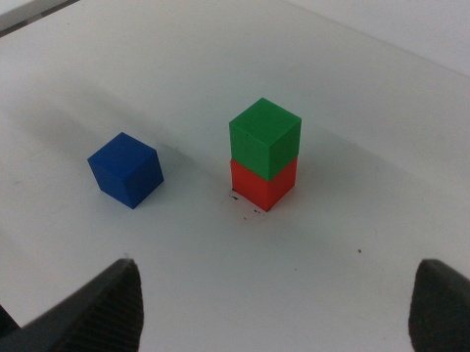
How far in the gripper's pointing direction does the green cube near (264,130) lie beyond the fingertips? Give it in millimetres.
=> About 297 mm along the axis.
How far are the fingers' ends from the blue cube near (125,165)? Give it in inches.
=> It measures 14.1 in.
